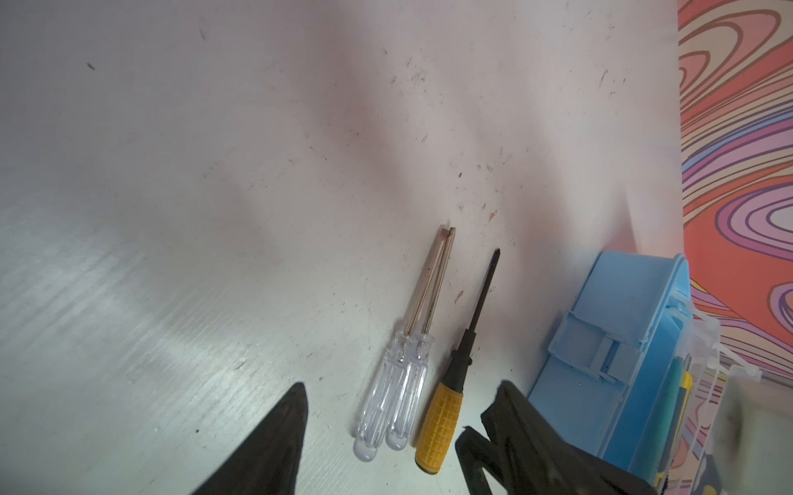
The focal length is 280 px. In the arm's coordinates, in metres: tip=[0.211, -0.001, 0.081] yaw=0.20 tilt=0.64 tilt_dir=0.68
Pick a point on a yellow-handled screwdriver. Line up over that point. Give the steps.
Yellow-handled screwdriver: at (442, 416)
Where the gripper would land: (322, 319)
Error right in the picture ≈ 0.078 m
Error up in the picture ≈ -0.085 m
Picture right, in the arm's axes = (cos(yaw), sin(yaw)) = (cos(0.20), sin(0.20)) = (0.980, 0.199)
Picture up, in the arm's axes = (-sin(yaw), cos(yaw)) = (-0.199, 0.980)
Move = error right × picture right + error up × picture up = 0.078 × (0.980, 0.199) + (-0.085) × (-0.199, 0.980) = (0.093, -0.068) m
New position = tip + move = (0.211, -0.001) + (0.093, -0.068) = (0.304, -0.069) m
Length of the move = √(0.093² + (-0.068)²) = 0.115 m
Lined up before moving (within 0.02 m)? 0.115 ≥ 0.02, so no
